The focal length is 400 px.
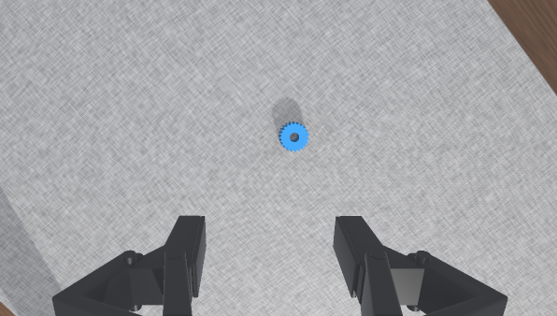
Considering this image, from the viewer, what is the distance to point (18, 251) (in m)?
0.467

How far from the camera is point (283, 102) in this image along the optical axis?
463 millimetres

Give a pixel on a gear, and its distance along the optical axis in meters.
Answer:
[299, 138], 0.451 meters

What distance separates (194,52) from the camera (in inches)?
17.54

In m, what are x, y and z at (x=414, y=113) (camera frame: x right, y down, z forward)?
(0.158, -0.052, 0.478)

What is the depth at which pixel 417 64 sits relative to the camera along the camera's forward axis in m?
0.469

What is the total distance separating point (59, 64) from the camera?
1.427 ft

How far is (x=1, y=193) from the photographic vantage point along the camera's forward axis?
0.453m

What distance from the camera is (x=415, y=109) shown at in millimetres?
477

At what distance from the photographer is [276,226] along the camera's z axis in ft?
1.600

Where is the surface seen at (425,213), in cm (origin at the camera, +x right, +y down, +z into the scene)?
(17.8, 6.8, 50.0)

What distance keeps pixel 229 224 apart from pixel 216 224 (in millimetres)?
16
